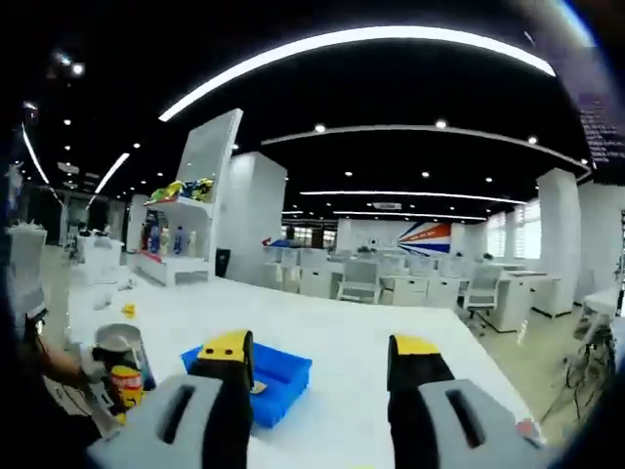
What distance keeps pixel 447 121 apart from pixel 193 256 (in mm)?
3298

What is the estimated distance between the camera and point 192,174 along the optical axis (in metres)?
1.42

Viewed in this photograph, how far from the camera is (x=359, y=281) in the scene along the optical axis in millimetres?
2429

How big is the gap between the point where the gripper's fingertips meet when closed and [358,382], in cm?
38.9

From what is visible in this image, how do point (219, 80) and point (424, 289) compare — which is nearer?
point (219, 80)

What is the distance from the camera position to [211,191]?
1.28m

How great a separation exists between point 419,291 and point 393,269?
42.6 cm

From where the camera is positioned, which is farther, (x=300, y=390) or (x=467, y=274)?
(x=467, y=274)

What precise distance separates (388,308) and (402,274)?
4.732ft

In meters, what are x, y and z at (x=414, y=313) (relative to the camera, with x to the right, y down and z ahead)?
(0.452, 0.386, 0.896)

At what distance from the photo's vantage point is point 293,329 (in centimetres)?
68.5

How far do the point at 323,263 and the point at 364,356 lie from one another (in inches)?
92.24

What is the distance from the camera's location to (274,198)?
3744 millimetres

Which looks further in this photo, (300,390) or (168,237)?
(168,237)

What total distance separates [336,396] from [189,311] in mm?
675

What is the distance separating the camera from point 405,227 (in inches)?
196.66

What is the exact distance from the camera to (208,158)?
4.461 feet

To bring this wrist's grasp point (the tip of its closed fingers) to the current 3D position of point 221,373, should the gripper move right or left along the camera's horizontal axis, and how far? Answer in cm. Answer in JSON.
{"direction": "left", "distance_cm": 5.0}

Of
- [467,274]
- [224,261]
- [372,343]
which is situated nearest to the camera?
[372,343]

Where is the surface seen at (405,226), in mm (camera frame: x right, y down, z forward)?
(2124, -229, 4998)

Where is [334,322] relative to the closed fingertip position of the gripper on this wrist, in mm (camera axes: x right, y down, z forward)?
(35, 303, 660)

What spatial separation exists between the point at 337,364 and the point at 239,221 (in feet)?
9.42

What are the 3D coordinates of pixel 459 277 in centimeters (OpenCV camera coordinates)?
(165.9, 52.2, 207.3)

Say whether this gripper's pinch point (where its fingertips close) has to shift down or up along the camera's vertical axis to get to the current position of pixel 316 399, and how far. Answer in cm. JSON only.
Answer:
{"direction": "down", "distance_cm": 27.6}

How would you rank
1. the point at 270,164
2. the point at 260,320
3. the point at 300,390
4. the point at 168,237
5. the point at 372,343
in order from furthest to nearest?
the point at 270,164
the point at 168,237
the point at 260,320
the point at 372,343
the point at 300,390

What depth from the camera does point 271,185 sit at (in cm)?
363.1

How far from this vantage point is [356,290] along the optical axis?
2.41m
